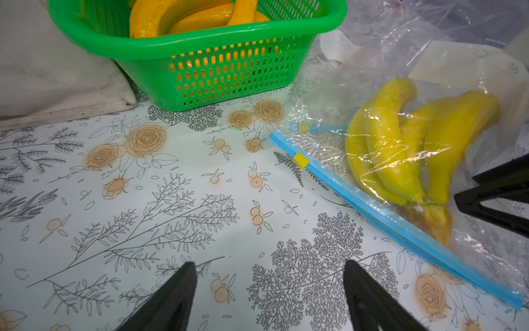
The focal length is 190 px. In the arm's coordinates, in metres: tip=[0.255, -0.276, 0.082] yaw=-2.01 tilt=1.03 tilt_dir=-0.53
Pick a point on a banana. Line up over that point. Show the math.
Banana: pixel (383, 149)
Where the gripper would land: (256, 276)
Gap right in the picture ≈ 0.112 m
Gap up in the picture ≈ 0.093 m
Picture right, in the arm's axes = (cos(yaw), sin(yaw)) = (cos(-2.01), sin(-2.01)) = (-0.425, -0.905)
Picture up, in the arm's axes = (-sin(yaw), cos(yaw)) = (0.905, -0.425)
Move = gap right × picture right + gap up × picture up = 0.112 × (-0.425, -0.905) + 0.093 × (0.905, -0.425) = (0.037, -0.141) m
Target = tip + move = (0.255, -0.276) + (0.037, -0.141) = (0.292, -0.417) m
Distance to move = √(0.037² + (-0.141)²) = 0.146 m
Lined up before the move (within 0.02 m)? 0.146 ≥ 0.02, so no
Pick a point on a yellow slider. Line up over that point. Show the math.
Yellow slider: pixel (301, 160)
Where the gripper would land: (256, 276)
Gap right in the picture ≈ 0.042 m
Gap up in the picture ≈ 0.095 m
Picture right, in the arm's axes = (cos(yaw), sin(yaw)) = (cos(-2.01), sin(-2.01)) = (-0.425, -0.905)
Picture up, in the arm's axes = (-sin(yaw), cos(yaw)) = (0.905, -0.425)
Move = gap right × picture right + gap up × picture up = 0.042 × (-0.425, -0.905) + 0.095 × (0.905, -0.425) = (0.068, -0.078) m
Target = tip + move = (0.255, -0.276) + (0.068, -0.078) = (0.323, -0.354) m
Distance to move = √(0.068² + (-0.078)²) = 0.103 m
Lined up before the move (within 0.02 m)? 0.103 ≥ 0.02, so no
